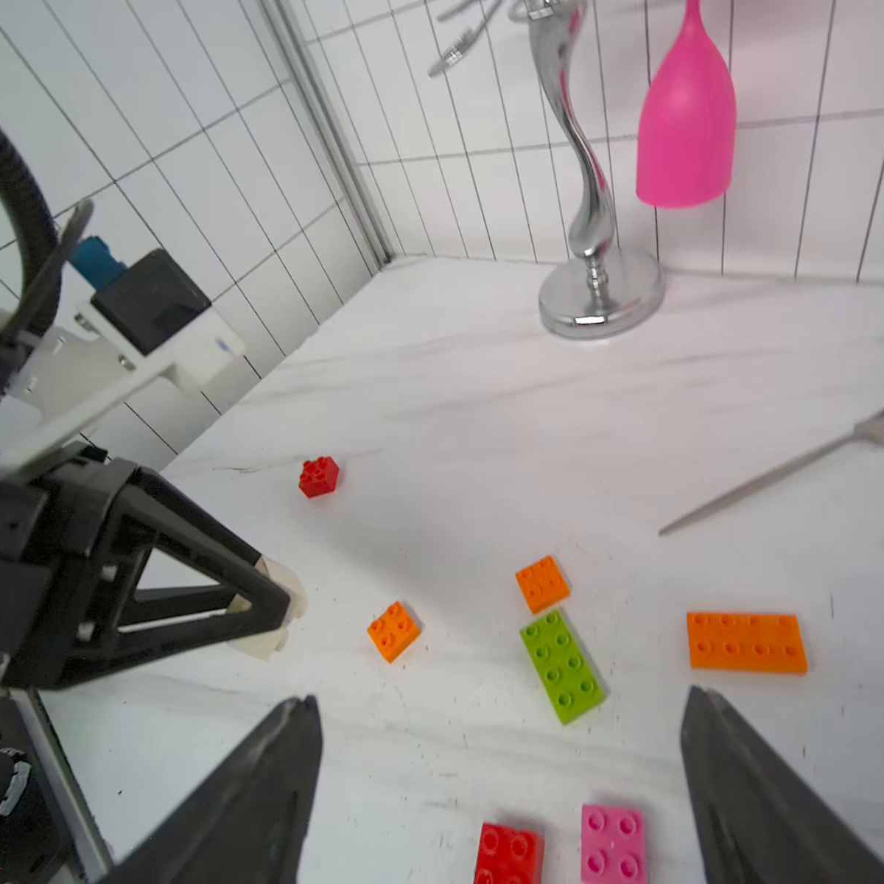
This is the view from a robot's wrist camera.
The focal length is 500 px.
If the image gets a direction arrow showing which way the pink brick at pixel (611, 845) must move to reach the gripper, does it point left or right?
left
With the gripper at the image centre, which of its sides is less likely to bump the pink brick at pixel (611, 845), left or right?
left
